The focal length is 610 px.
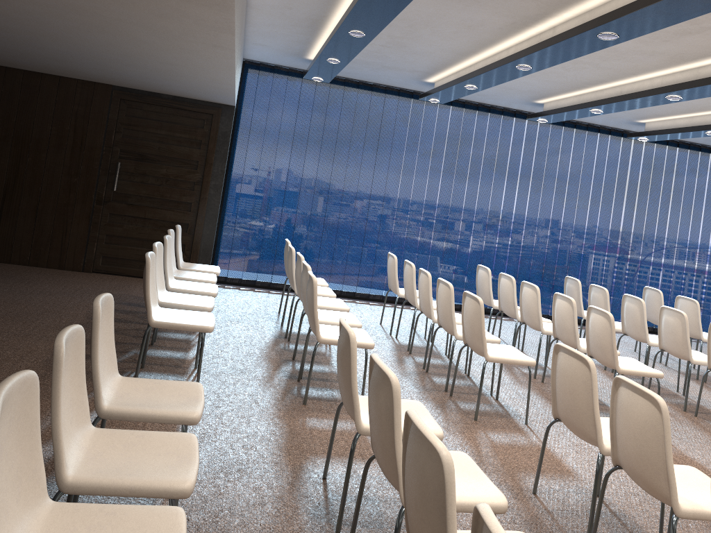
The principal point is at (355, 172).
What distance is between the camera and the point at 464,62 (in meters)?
6.76

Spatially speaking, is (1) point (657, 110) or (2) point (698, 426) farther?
(1) point (657, 110)

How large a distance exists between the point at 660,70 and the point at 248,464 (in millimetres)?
5099

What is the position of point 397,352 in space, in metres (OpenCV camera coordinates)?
(0.43, 1.83, 6.19)

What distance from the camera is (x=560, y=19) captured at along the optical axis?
4.86 metres

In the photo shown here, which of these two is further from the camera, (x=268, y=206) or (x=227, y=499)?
(x=268, y=206)

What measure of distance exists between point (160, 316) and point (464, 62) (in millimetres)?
4199

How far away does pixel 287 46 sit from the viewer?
24.0 ft

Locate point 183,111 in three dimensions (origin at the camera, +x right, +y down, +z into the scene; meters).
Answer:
(-2.30, -0.82, 8.13)

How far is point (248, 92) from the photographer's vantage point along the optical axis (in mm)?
8509

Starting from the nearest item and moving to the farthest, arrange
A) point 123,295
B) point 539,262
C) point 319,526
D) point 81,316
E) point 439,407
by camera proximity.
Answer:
1. point 319,526
2. point 439,407
3. point 81,316
4. point 123,295
5. point 539,262

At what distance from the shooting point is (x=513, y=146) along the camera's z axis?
30.3ft

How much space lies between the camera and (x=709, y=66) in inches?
215

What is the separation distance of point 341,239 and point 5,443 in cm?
713

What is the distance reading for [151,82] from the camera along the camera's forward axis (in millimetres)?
7162

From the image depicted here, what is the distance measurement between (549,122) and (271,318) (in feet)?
15.4

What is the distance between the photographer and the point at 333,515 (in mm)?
2900

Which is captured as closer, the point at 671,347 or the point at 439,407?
the point at 439,407

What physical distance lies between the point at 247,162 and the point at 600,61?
4758 millimetres

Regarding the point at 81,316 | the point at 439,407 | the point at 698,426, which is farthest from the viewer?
the point at 81,316

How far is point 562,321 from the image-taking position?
18.3 ft

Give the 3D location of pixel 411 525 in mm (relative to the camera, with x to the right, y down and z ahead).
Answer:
(166, 1049, 1807)

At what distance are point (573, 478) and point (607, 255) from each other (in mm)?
6387
